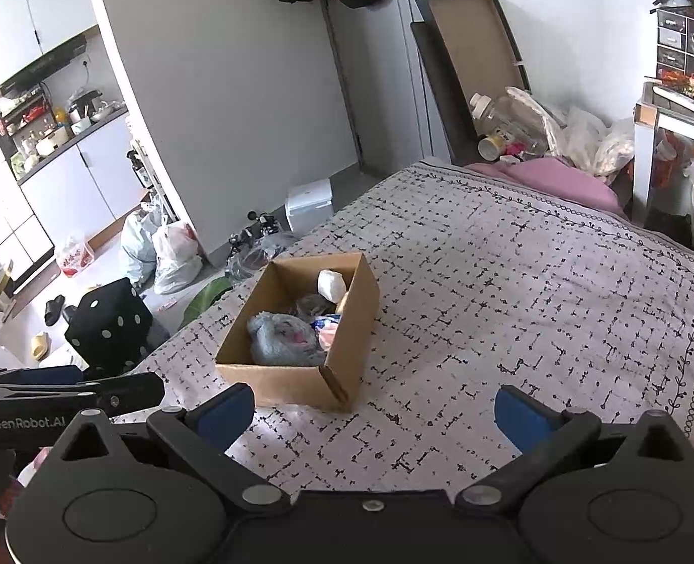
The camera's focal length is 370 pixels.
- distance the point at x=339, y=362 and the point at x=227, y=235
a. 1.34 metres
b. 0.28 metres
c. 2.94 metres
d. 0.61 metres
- a. 1.34 metres
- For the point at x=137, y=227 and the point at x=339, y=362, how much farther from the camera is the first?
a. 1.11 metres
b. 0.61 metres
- a. 1.11 metres
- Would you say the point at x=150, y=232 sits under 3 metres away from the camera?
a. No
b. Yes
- b. Yes
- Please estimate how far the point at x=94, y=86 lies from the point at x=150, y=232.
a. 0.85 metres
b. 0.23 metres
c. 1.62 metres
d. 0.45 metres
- c. 1.62 metres
